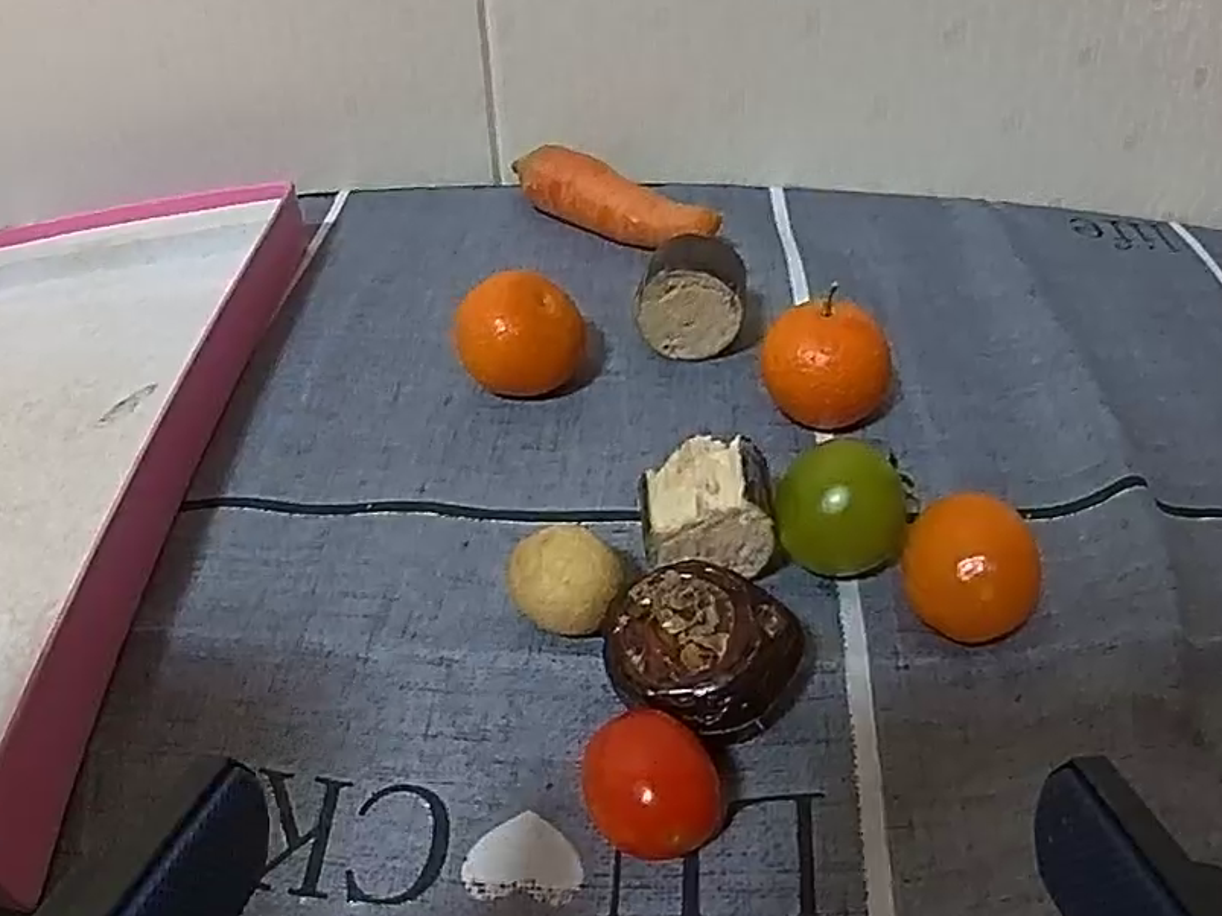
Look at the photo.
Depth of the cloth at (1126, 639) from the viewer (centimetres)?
About 21.0 centimetres.

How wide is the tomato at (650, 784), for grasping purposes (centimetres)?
About 3.1 centimetres.

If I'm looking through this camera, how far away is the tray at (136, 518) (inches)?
About 8.8 inches.

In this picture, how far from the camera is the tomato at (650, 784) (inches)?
About 6.7 inches.

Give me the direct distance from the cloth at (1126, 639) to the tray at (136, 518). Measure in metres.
About 0.259 metres.

